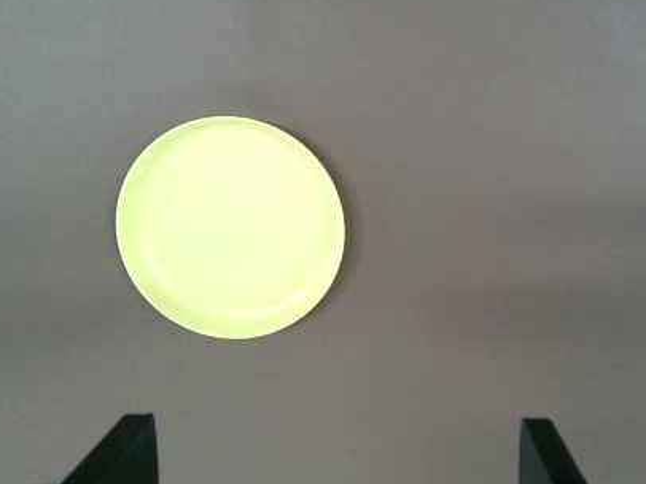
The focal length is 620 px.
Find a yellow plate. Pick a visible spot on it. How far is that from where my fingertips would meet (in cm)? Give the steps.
Where the fingertips would meet: at (345, 433), depth: about 16.4 cm
Yellow plate: at (231, 231), depth: about 51.4 cm
Ahead = object depth - fingertip depth = 51.4 - 16.4 = 35.0 cm
Right of the fingertips: about -11.8 cm
Down from the fingertips: about -4.1 cm
Distance = sqrt(ahead^2 + right^2 + down^2) = sqrt(35.0^2 + (-11.8)^2 + (-4.1)^2) = 37.2 cm
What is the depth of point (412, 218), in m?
0.516
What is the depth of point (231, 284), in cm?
52.1
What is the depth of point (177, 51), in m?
0.491
